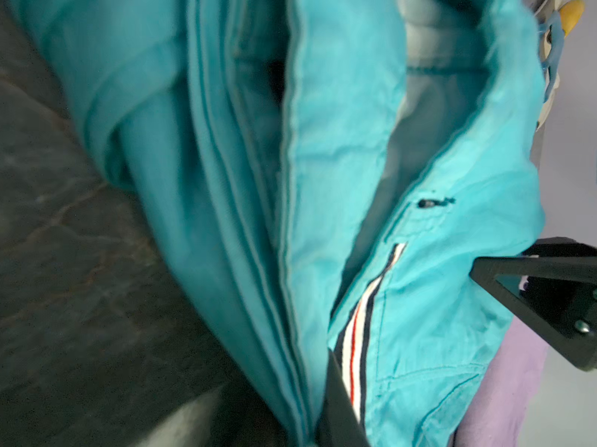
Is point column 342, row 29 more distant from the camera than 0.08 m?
No
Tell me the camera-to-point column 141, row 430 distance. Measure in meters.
Maybe 0.077 m.
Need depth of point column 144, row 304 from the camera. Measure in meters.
It's 0.073 m away.
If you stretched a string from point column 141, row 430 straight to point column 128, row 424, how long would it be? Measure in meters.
Approximately 0.005 m.
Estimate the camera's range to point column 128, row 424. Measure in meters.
Looks like 0.075 m.
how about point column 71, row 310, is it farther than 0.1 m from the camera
No
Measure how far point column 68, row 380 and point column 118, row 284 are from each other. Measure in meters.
My estimate is 0.025 m.
